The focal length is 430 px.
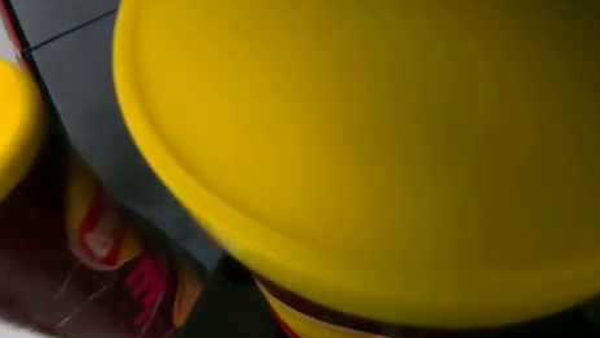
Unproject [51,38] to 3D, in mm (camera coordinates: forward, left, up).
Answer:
(489, 271, 143)

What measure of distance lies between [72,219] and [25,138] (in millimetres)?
31

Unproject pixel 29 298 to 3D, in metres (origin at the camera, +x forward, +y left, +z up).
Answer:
(0.122, 0.074, -0.035)

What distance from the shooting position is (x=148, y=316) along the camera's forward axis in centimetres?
17.4

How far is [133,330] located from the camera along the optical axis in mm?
171

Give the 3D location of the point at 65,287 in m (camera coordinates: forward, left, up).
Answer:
(0.130, 0.068, -0.035)

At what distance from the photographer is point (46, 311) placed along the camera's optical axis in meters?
0.131

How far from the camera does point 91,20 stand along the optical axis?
49.9cm

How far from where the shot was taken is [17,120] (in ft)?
0.330

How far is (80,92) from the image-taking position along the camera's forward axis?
1.407ft

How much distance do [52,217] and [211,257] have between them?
0.195 meters

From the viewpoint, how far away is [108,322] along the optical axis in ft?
0.514

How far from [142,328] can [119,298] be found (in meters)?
0.028

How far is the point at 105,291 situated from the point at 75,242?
29 mm

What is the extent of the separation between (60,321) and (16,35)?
479 mm

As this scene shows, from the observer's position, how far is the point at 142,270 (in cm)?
16.5

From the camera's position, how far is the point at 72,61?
457mm
